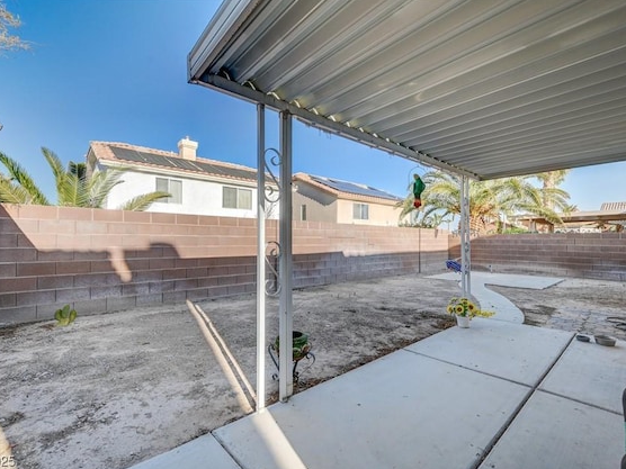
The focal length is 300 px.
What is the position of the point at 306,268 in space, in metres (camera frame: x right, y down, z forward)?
(-0.15, 0.80, 7.01)

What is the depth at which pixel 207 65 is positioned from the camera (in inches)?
61.3

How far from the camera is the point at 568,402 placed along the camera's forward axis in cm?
195

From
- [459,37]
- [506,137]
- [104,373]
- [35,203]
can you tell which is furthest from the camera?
[35,203]

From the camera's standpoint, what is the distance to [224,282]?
223 inches

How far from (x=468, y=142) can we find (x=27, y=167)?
20.8ft

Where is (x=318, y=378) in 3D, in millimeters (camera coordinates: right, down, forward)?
(38, 1148, 2355)

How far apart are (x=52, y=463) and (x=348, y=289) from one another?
5664mm

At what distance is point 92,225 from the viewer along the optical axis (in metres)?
4.31

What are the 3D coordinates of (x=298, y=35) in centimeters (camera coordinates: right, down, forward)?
(-7, -98, 147)

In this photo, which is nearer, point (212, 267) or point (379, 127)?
point (379, 127)

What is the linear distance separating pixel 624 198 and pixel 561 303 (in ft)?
41.5

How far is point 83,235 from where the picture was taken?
4235mm

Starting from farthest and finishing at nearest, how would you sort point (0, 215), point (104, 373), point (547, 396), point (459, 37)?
1. point (0, 215)
2. point (104, 373)
3. point (547, 396)
4. point (459, 37)

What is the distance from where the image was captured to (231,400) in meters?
2.04

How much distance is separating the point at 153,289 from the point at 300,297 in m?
2.53

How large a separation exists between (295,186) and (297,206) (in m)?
1.11

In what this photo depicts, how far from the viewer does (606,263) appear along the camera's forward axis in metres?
8.55

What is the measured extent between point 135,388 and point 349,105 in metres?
2.64

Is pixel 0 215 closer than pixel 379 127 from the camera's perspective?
No

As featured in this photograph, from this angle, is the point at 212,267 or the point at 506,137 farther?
the point at 212,267

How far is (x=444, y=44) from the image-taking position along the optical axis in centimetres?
159

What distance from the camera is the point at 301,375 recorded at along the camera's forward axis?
2.41 metres
